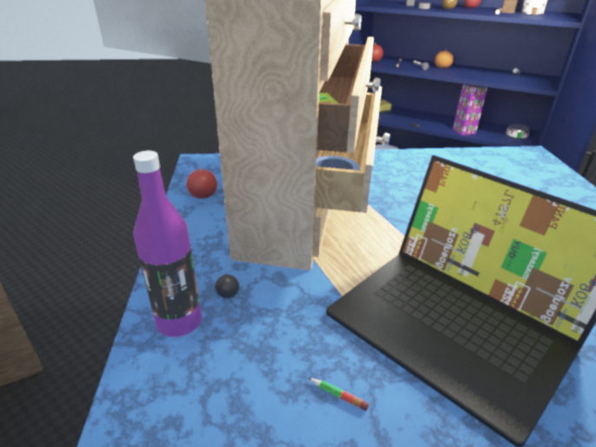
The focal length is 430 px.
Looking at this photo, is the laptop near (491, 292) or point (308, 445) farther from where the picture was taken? the laptop near (491, 292)
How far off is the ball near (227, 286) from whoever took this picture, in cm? 74.6 cm
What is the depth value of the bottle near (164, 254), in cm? 60.4 cm
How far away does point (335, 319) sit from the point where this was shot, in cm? 72.3 cm
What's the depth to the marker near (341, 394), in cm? 60.0 cm
